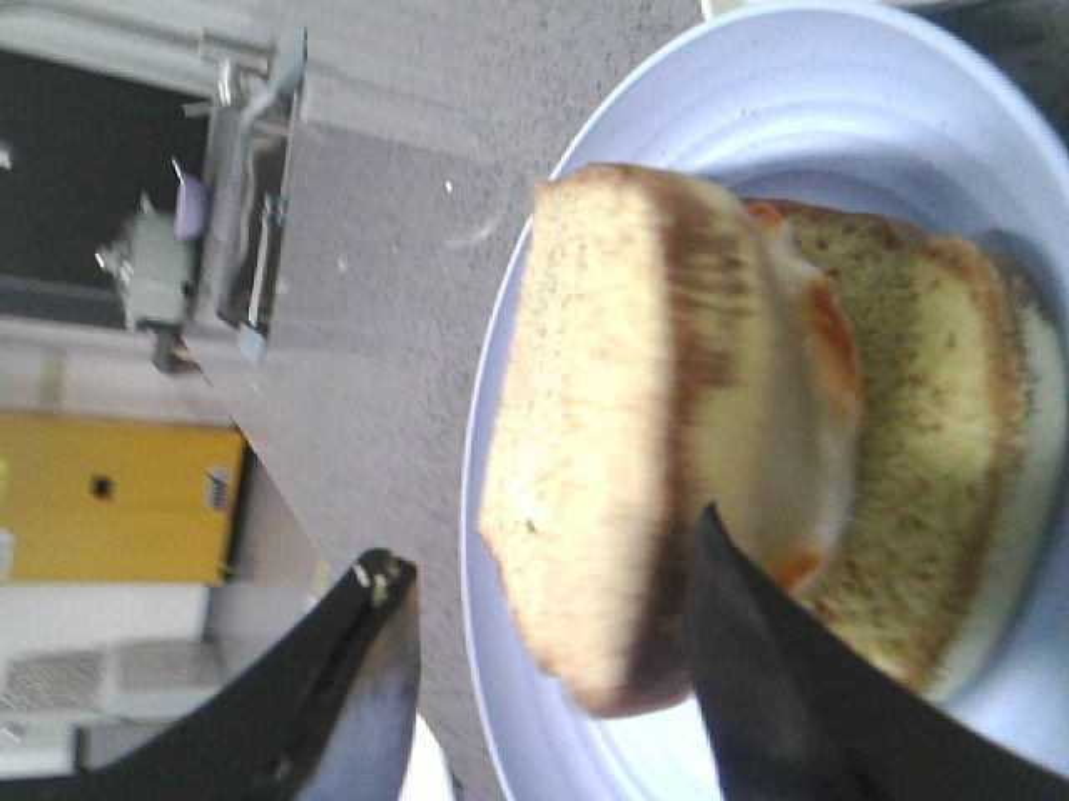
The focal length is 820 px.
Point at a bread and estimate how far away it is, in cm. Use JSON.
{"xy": [680, 376], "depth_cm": 13.5}
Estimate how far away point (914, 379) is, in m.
0.14
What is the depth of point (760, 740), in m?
0.07
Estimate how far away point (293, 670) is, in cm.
8.2
